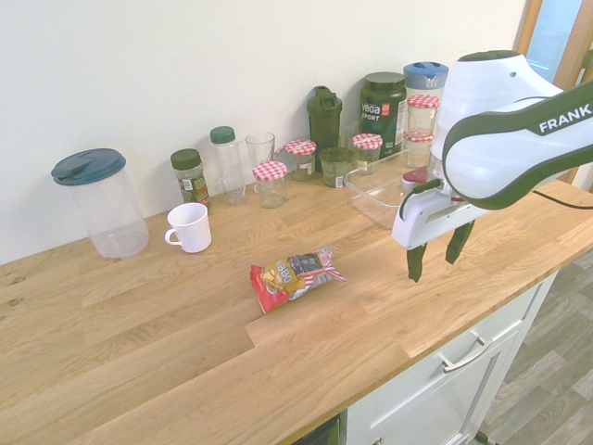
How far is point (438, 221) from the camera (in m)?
0.528
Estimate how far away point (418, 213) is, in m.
0.494
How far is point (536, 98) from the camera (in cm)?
38.5
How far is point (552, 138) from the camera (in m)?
0.304
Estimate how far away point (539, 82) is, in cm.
39.3
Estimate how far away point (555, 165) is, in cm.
31.0
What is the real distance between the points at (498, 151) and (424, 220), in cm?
19.0
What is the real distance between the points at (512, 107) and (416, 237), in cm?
21.3
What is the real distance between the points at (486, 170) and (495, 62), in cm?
14.5
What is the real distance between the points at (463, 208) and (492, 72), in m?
0.204
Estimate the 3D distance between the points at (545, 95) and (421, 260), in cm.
27.8
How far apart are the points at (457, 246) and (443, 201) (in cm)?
14.9
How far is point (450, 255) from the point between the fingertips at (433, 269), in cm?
4.2
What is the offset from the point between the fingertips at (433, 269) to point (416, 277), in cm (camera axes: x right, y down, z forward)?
-3.9, 1.0, -3.1
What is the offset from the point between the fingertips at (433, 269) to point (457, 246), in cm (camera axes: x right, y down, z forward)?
3.7, -4.1, -1.2
